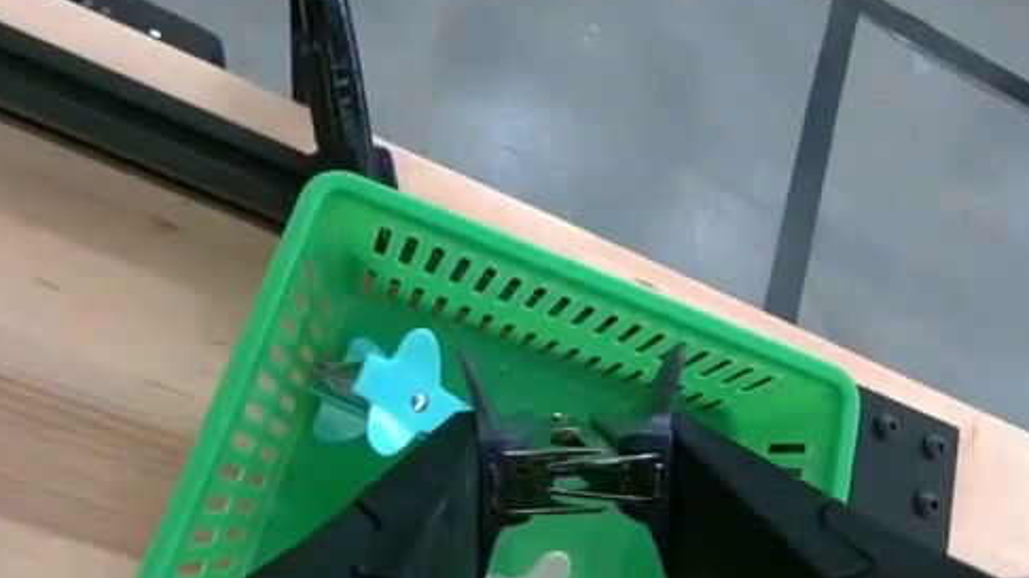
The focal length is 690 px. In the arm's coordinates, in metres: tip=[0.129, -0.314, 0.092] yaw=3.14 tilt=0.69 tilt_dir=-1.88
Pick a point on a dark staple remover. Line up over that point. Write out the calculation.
Dark staple remover: at (568, 477)
Spot straight below the gripper: (580, 437)
Error right in the image ≈ -0.005 m
Error up in the image ≈ -0.007 m
Image right, in the arm's axes = (cos(yaw), sin(yaw)) = (cos(3.14), sin(3.14)) = (-1.000, 0.002)
Image up, in the arm's axes = (-sin(yaw), cos(yaw)) = (-0.002, -1.000)
Move = error right · image right + error up · image up = -0.005 · (-1.000, 0.002) + (-0.007) · (-0.002, -1.000) = (0.005, 0.007) m
Target = tip + move = (0.129, -0.314) + (0.005, 0.007) = (0.134, -0.307) m
Distance to move = √(0.005² + 0.007²) = 0.009 m
Lined up before moving (within 0.02 m)? 0.009 < 0.02, so yes
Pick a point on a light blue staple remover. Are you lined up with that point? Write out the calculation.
Light blue staple remover: at (396, 399)
Spot straight below the gripper: (580, 437)
Error right in the image ≈ -0.023 m
Error up in the image ≈ 0.019 m
Image right, in the arm's axes = (cos(yaw), sin(yaw)) = (cos(3.14), sin(3.14)) = (-1.000, 0.002)
Image up, in the arm's axes = (-sin(yaw), cos(yaw)) = (-0.002, -1.000)
Move = error right · image right + error up · image up = -0.023 · (-1.000, 0.002) + 0.019 · (-0.002, -1.000) = (0.023, -0.019) m
Target = tip + move = (0.129, -0.314) + (0.023, -0.019) = (0.152, -0.333) m
Distance to move = √(0.023² + (-0.019)²) = 0.030 m
Lined up (within 0.02 m)? 0.030 ≥ 0.02, so no
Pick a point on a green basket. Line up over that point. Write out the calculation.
Green basket: at (278, 426)
Spot straight below the gripper: (580, 437)
Error right in the image ≈ -0.053 m
Error up in the image ≈ 0.011 m
Image right, in the arm's axes = (cos(yaw), sin(yaw)) = (cos(3.14), sin(3.14)) = (-1.000, 0.002)
Image up, in the arm's axes = (-sin(yaw), cos(yaw)) = (-0.002, -1.000)
Move = error right · image right + error up · image up = -0.053 · (-1.000, 0.002) + 0.011 · (-0.002, -1.000) = (0.053, -0.011) m
Target = tip + move = (0.129, -0.314) + (0.053, -0.011) = (0.182, -0.325) m
Distance to move = √(0.053² + (-0.011)²) = 0.054 m
Lined up before moving (within 0.02 m)? 0.054 ≥ 0.02, so no
